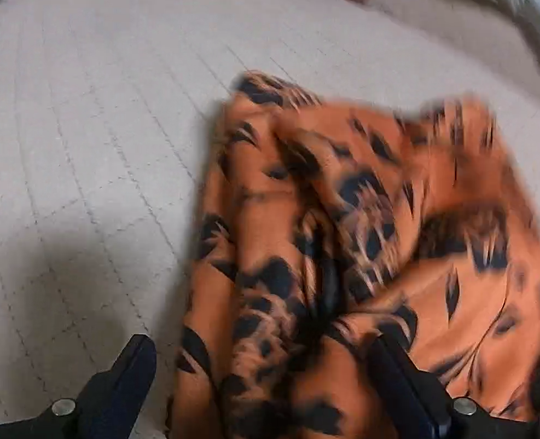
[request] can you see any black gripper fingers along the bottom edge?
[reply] yes, there are black gripper fingers at the bottom.
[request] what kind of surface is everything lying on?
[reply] a pale surface with a quilted look
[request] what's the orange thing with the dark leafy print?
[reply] it's a crumpled piece of fabric.
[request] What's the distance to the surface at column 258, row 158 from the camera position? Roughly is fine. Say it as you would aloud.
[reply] sixteen centimetres
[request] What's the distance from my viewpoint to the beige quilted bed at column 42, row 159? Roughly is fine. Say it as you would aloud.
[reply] eighteen centimetres
